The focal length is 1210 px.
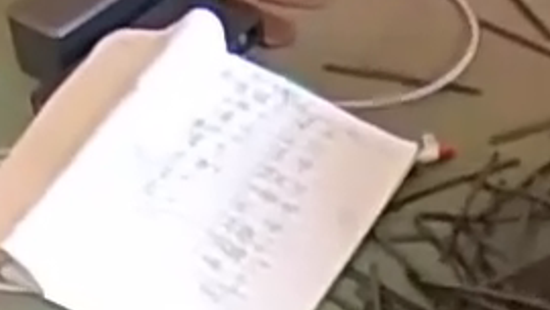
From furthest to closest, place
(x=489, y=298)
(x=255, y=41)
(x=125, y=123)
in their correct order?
(x=255, y=41) → (x=125, y=123) → (x=489, y=298)

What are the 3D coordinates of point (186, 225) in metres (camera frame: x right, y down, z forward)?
(-0.050, 0.040, 0.682)

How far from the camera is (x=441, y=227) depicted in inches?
27.28

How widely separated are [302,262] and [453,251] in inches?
3.31

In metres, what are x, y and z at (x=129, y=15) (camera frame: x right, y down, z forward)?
(-0.099, -0.095, 0.825)

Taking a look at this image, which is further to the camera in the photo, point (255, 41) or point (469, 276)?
point (255, 41)

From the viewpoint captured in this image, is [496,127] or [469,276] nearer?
[469,276]

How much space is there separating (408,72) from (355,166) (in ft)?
0.46

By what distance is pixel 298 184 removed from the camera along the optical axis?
698 millimetres

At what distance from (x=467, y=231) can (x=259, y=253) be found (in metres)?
0.12

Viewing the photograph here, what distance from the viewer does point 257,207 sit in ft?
2.27

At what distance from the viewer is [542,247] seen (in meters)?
0.68

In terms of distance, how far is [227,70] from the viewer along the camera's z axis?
75.4 cm

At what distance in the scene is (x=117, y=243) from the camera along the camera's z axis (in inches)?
26.34

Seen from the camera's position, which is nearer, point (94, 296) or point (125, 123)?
point (94, 296)

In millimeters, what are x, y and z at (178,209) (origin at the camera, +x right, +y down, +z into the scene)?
(-55, 31, 688)

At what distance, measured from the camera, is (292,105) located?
0.74m

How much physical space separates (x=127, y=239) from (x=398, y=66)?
0.26 m

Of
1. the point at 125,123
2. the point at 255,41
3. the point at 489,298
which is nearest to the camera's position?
the point at 489,298

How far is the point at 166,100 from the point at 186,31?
0.05 metres

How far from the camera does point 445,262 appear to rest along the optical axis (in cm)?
67.3

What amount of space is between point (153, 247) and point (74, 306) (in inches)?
2.21

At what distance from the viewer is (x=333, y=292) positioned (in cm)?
66.4
